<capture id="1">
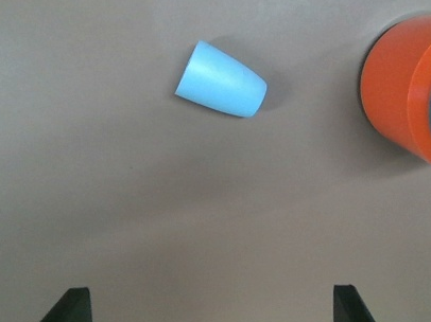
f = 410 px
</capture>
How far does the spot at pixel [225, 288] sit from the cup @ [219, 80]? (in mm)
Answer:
347 mm
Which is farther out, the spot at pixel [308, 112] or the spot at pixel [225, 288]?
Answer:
the spot at pixel [225, 288]
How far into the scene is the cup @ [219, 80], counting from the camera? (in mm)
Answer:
510 mm
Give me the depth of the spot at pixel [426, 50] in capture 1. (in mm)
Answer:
390 mm
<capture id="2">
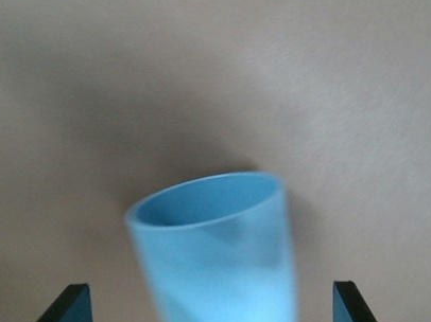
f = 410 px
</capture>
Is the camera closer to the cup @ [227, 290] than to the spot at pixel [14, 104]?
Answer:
yes
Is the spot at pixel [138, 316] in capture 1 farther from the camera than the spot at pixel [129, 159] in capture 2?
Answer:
yes
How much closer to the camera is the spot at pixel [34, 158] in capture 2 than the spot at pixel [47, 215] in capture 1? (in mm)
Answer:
403 mm
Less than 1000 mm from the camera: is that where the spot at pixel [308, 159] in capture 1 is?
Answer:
yes
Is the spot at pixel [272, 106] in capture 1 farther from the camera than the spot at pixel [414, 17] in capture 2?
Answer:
yes
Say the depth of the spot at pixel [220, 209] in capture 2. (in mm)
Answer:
232 mm
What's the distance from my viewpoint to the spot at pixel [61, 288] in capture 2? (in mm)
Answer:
256 mm
